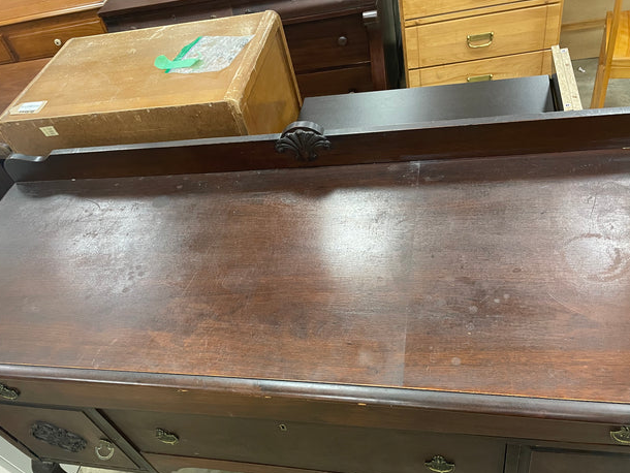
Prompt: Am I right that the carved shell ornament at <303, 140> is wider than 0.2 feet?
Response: yep

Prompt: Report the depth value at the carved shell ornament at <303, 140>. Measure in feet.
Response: 5.6 feet

